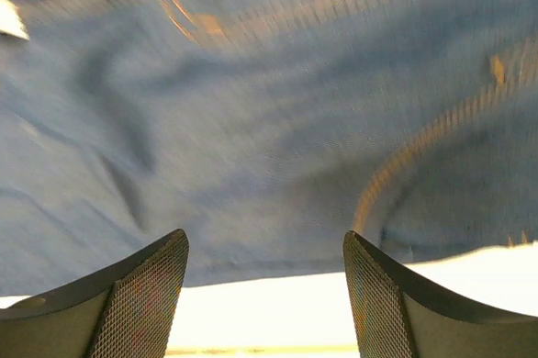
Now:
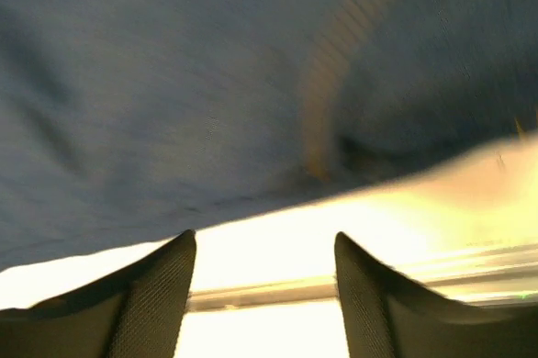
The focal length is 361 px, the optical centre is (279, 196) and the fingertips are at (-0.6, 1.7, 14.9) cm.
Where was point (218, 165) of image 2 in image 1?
[272, 236]
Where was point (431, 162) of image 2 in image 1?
[443, 256]
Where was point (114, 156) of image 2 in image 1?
[179, 217]
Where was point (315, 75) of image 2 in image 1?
[370, 186]
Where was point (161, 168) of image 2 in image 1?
[218, 231]
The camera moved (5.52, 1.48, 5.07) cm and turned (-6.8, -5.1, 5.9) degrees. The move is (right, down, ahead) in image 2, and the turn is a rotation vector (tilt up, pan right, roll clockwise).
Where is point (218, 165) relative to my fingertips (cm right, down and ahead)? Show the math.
Match in image 1: (272, 236)
Lens distortion: small
With the camera's turn undone = (272, 236) rotated by (6.8, 5.1, -5.9) degrees = (306, 192)
Shift in x = 306 - 218 = 88 px
Pixels from centre = 306 - 279 = 27 px
Depth = (focal length * move right - pixels from centre * move ahead) / shift = (361 * 5.52 - 27 * 5.07) / 88 = (1992.72 - 136.89) / 88 = 1855.83 / 88 = 21.1 cm
Right of the camera = (x - centre x) * depth / focal length = (218 - 279) * 21.1 / 361 = -3.6 cm
Down from the camera = (y - centre y) * depth / focal length = (165 - 196) * 21.1 / 361 = -1.8 cm
Offset = (right, down, depth) - fingertips = (-3.6, -1.8, 21.1) - (-0.6, 1.7, 14.9) = (-3.0, -3.5, 6.2) cm
Between the fingers? no
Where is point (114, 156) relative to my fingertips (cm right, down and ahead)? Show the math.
Match in image 1: (179, 217)
Lens distortion: small
With the camera's turn undone = (179, 217) rotated by (6.8, 5.1, -5.9) degrees = (213, 182)
Shift in x = 213 - 114 = 99 px
Pixels from centre = 213 - 279 = -66 px
Depth = (focal length * move right - pixels from centre * move ahead) / shift = (361 * 5.52 - (-66) * 5.07) / 99 = (1992.72 - (-334.62)) / 99 = 2327.34 / 99 = 23.5 cm
Right of the camera = (x - centre x) * depth / focal length = (114 - 279) * 23.5 / 361 = -10.7 cm
Down from the camera = (y - centre y) * depth / focal length = (156 - 196) * 23.5 / 361 = -2.6 cm
Offset = (right, down, depth) - fingertips = (-10.7, -2.6, 23.5) - (-0.6, 1.7, 14.9) = (-10.1, -4.3, 8.6) cm
Between the fingers? no
